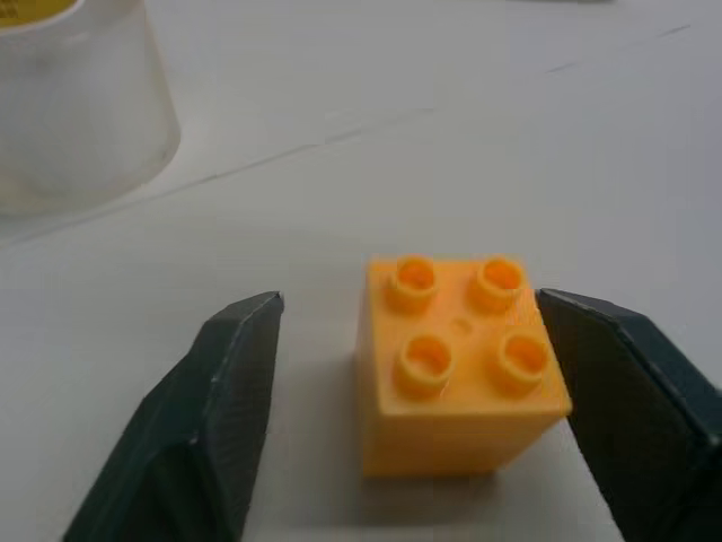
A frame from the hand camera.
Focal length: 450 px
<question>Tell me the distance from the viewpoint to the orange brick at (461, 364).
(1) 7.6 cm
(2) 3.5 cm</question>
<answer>(1) 7.6 cm</answer>
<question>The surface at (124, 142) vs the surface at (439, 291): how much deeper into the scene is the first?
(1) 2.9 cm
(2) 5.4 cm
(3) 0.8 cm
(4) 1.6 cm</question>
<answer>(2) 5.4 cm</answer>
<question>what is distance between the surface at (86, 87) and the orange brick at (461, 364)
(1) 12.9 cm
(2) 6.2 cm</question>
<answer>(1) 12.9 cm</answer>
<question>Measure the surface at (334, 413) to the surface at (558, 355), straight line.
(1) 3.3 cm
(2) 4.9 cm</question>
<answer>(2) 4.9 cm</answer>
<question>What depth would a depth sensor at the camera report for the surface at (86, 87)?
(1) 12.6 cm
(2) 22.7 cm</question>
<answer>(1) 12.6 cm</answer>
